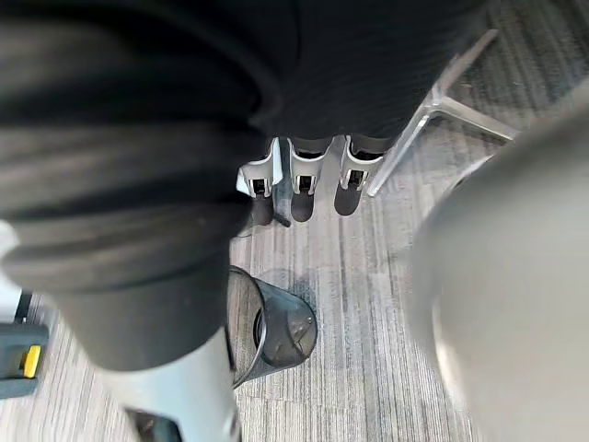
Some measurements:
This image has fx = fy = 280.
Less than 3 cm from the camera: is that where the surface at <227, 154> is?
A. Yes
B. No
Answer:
B. No
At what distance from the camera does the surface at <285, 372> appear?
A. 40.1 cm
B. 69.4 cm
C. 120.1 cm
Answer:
B. 69.4 cm
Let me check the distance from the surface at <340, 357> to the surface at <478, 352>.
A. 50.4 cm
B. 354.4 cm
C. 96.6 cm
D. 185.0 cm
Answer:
A. 50.4 cm
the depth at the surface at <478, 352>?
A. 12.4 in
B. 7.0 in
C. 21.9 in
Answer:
B. 7.0 in
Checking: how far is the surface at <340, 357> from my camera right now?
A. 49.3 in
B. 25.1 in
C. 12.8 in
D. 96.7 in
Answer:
B. 25.1 in
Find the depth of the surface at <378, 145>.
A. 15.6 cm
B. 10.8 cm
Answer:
B. 10.8 cm
